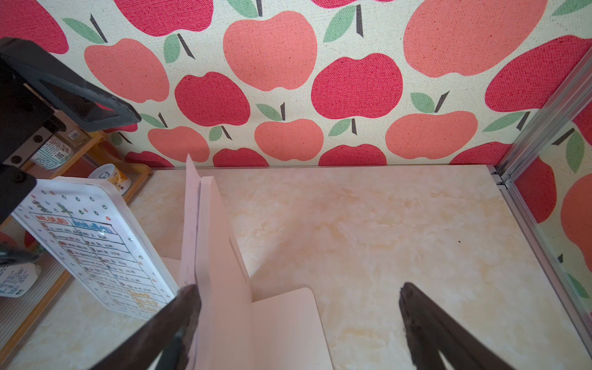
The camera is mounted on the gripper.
**Question:** In 3D, how far are the fingertips from the white stand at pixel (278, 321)?
**Answer:** around 0.334 m

